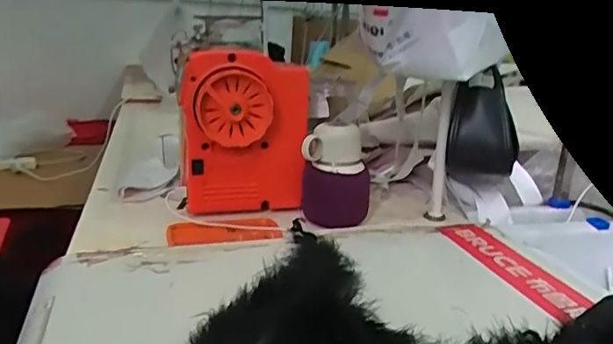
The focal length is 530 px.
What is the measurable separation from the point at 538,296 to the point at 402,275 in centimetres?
13.4

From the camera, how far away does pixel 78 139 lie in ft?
7.03

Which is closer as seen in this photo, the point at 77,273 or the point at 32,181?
the point at 77,273

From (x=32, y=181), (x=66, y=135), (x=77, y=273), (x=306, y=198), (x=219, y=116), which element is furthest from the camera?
(x=66, y=135)

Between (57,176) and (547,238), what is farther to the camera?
(57,176)

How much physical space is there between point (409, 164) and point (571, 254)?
0.26m

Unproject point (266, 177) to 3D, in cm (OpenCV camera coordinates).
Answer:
(-5.4, 0.8, 71.6)

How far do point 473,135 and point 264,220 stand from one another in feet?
0.99

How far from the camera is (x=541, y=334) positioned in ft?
1.35

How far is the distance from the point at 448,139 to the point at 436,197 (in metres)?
0.10

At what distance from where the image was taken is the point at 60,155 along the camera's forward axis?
5.908 feet

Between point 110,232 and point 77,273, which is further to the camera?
point 110,232

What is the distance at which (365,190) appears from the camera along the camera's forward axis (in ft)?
2.36

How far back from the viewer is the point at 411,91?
0.93 m

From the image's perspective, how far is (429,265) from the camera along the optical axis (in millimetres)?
570

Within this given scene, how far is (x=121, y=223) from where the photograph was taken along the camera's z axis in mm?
691

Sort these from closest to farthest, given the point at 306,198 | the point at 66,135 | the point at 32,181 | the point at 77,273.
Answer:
the point at 77,273
the point at 306,198
the point at 32,181
the point at 66,135

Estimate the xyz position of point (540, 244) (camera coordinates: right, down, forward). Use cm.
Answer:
(29.4, 9.1, 66.1)

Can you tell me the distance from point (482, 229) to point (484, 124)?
0.451ft

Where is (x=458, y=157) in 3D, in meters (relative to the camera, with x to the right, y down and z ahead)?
(0.206, -0.020, 0.710)

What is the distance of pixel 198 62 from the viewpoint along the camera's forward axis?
65.5 centimetres

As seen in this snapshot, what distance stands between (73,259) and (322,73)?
98.7 cm

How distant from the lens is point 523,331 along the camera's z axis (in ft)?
1.36
